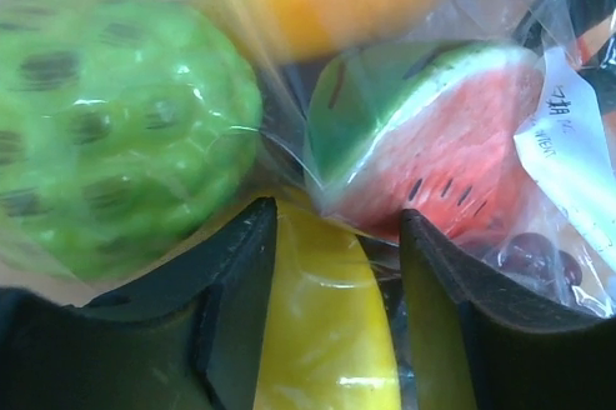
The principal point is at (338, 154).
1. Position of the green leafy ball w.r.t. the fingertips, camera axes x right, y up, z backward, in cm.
(-5.3, 2.8, 4.0)
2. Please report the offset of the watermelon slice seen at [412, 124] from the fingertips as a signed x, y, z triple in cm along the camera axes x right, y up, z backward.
(2.0, 2.6, 2.0)
